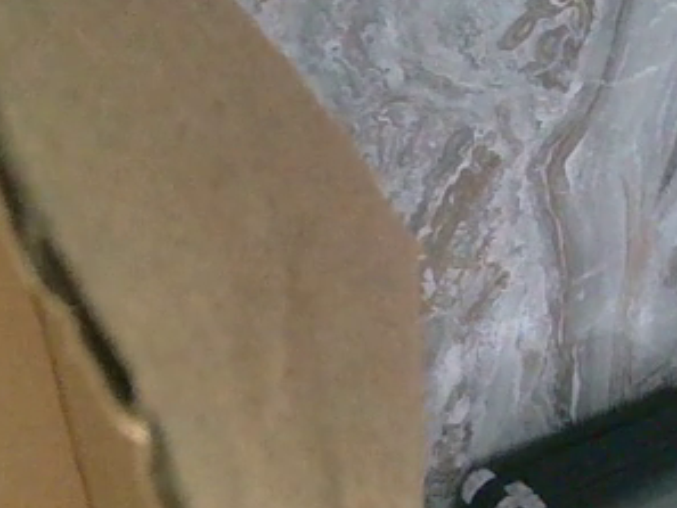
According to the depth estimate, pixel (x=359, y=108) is 32.2 cm from the camera.
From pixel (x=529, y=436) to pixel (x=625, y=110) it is 19.6 cm.
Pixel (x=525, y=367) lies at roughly 46.8 cm from the camera.
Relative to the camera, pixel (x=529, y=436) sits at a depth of 50.4 cm.
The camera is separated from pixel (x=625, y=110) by 40.8 cm.
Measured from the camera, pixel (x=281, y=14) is 28.7 cm away.
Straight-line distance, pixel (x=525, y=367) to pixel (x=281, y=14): 25.4 cm.
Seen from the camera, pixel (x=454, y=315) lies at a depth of 41.0 cm.
